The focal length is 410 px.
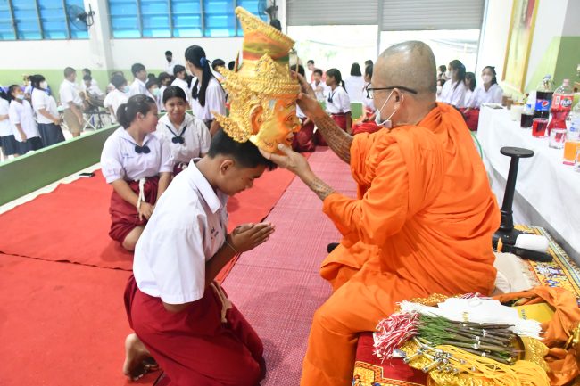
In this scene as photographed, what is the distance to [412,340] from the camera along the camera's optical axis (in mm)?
1365

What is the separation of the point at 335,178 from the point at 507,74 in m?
4.72

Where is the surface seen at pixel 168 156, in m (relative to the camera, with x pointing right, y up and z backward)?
(-1.03, 0.31, -3.50)

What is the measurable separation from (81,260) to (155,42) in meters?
10.1

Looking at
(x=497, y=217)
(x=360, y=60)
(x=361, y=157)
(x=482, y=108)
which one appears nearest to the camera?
(x=497, y=217)

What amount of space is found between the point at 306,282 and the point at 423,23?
399 inches

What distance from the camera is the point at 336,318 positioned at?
5.54 ft

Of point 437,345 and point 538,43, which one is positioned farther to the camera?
point 538,43

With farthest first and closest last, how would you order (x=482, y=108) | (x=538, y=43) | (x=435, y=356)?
(x=538, y=43) → (x=482, y=108) → (x=435, y=356)

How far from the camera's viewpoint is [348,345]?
67.4 inches

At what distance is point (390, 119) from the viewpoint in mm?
1754

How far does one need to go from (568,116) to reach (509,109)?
1.28 meters

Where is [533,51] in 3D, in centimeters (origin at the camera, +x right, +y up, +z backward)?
(353, 206, -602)

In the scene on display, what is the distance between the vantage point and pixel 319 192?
1768 millimetres

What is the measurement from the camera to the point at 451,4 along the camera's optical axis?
1073 centimetres

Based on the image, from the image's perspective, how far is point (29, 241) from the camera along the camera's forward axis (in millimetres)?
3633

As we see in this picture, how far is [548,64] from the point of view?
5.41 metres

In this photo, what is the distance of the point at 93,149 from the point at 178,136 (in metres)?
2.74

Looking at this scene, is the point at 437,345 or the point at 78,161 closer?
the point at 437,345

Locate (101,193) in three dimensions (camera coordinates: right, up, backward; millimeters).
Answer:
(-2194, -10, -4820)

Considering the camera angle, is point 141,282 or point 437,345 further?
point 141,282

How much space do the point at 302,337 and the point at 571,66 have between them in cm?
493

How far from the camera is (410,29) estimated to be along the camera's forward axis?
11.1 metres
